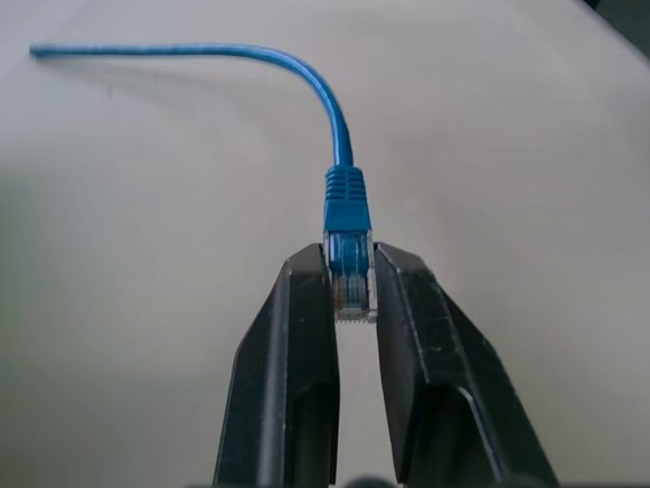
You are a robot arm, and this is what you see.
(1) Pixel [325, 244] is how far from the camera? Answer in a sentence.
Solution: The depth is 9.6cm.
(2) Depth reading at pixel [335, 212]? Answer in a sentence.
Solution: It's roughly 9.9cm from the lens.
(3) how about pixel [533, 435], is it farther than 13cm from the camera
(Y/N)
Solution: N
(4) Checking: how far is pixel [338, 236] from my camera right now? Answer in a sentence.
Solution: Its depth is about 9.6cm.
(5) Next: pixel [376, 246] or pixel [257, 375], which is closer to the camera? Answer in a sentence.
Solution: Pixel [257, 375] is closer.
